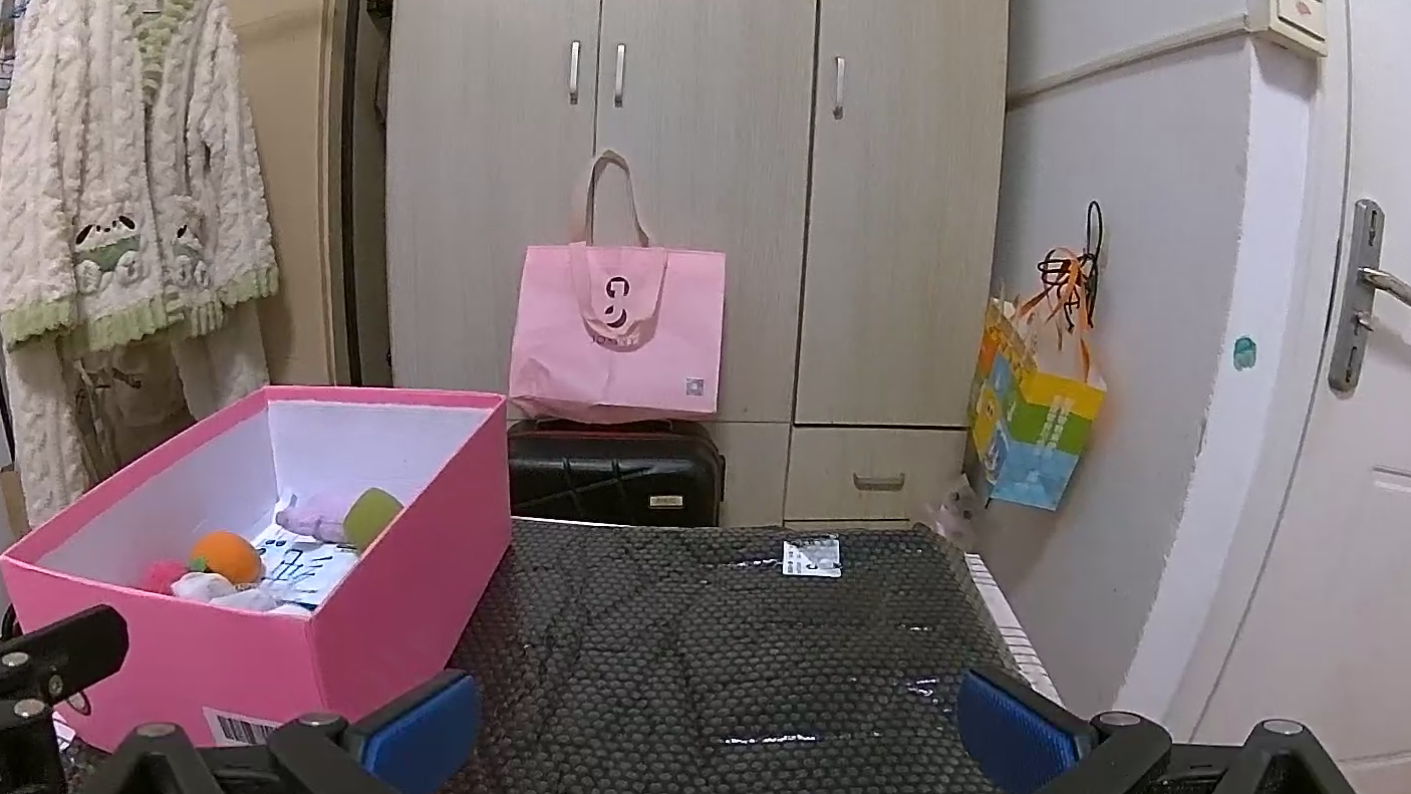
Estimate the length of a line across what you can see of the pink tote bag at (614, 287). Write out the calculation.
Physical size ≈ 31.4 cm
Endpoints: (521, 280), (724, 296)
Size in pixels = √((724 − 521)² + (296 − 280)²) = 204 px
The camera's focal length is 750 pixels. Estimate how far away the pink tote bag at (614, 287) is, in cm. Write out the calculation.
Distance from the camera = focal length × physical size ÷ size in pixels = 750 × 31.4 ÷ 204 = 115.4 cm
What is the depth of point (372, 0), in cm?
112.3
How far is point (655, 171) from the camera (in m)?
1.11
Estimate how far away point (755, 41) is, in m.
1.04
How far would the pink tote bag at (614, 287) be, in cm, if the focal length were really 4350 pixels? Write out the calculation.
Distance from the camera = focal length × physical size ÷ size in pixels = 4350 × 31.4 ÷ 204 = 669.6 cm
